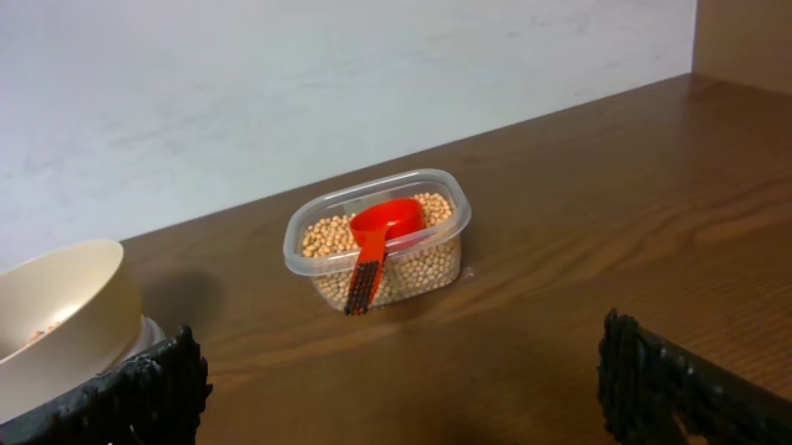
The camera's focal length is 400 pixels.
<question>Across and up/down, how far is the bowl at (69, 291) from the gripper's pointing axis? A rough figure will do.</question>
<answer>30 centimeters left / 14 centimeters down</answer>
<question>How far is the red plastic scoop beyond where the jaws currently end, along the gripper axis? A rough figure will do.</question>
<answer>25 centimeters</answer>
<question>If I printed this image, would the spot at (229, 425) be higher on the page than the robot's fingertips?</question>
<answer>no</answer>
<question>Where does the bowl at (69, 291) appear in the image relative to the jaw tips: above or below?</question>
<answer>above</answer>
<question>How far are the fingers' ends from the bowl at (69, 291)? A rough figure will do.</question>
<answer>41 centimeters</answer>
